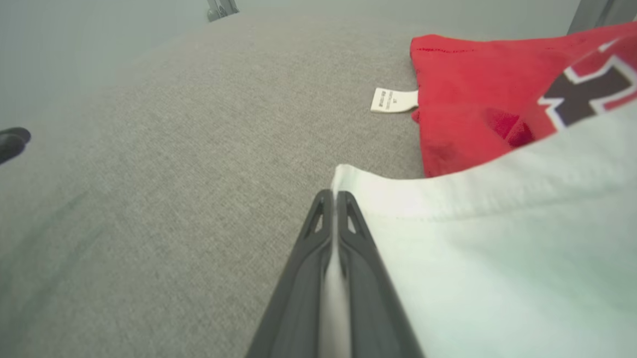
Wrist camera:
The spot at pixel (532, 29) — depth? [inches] approx. 17.3 inches
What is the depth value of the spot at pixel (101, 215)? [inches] approx. 7.5 inches
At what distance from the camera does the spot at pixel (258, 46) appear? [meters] approx. 0.360 meters
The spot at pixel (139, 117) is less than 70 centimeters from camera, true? yep
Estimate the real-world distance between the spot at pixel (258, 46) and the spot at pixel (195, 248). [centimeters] approx. 30.1 centimeters
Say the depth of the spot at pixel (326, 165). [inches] approx. 6.9 inches
